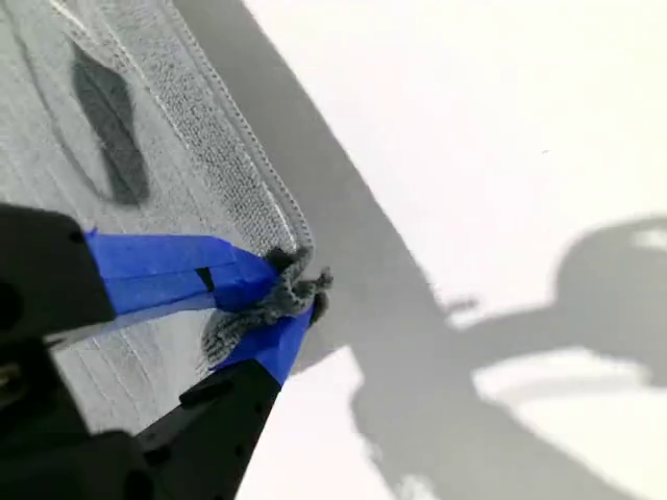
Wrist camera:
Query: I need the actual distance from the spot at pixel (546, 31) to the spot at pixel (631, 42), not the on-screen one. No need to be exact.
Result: 2 centimetres
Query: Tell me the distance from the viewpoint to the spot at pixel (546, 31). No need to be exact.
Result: 14 centimetres
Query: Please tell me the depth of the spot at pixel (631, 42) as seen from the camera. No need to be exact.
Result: 14 centimetres
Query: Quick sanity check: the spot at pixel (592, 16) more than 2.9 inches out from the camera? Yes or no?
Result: yes
